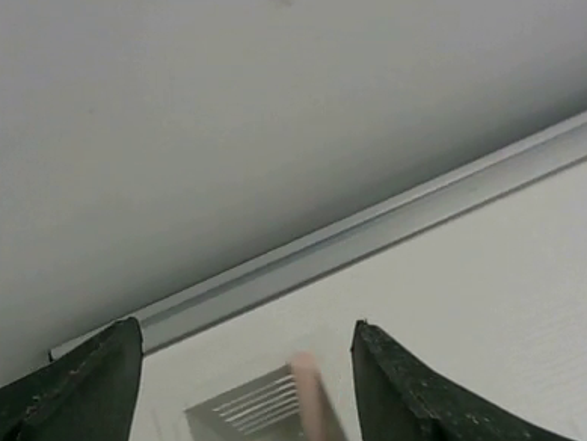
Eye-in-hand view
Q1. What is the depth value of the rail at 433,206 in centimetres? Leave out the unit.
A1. 50.5

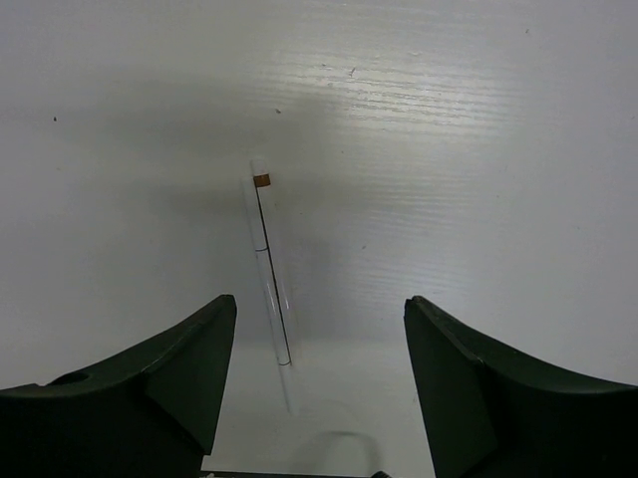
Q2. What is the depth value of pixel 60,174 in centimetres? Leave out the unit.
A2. 20.1

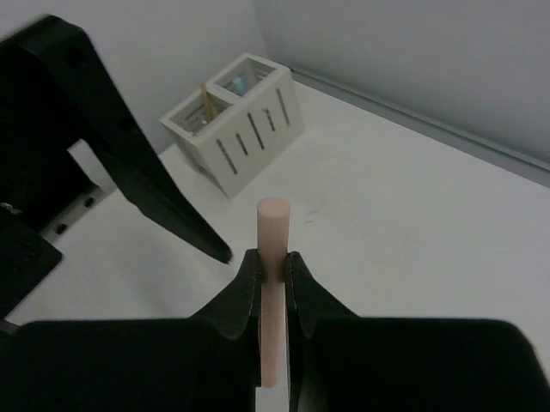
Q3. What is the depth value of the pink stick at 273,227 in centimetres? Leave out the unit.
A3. 12.2

